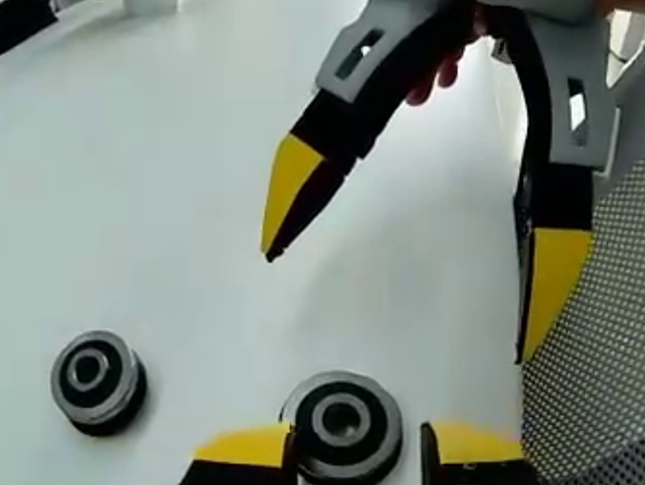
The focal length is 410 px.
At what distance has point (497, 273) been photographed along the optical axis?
0.641 ft

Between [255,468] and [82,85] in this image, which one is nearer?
[255,468]

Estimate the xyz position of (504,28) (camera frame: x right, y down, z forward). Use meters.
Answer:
(0.070, -0.087, 0.135)

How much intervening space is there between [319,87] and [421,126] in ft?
0.555

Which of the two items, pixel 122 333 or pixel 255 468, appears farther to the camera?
pixel 122 333

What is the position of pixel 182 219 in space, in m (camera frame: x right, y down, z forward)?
(-0.082, -0.013, 0.229)

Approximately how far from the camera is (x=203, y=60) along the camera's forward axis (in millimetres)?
422

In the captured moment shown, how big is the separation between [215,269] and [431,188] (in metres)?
0.137

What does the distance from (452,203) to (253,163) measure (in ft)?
0.429

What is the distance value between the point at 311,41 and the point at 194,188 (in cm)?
29.4

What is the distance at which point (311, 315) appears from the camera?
7.12 inches

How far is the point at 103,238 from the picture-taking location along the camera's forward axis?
22.1cm

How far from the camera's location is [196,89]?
0.361 meters

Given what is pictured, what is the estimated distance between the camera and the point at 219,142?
0.288 m

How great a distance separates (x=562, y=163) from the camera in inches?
4.72

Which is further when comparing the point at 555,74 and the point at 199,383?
the point at 199,383

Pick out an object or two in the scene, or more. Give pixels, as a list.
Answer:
- rubber ring (348, 435)

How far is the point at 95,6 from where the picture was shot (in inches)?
33.72
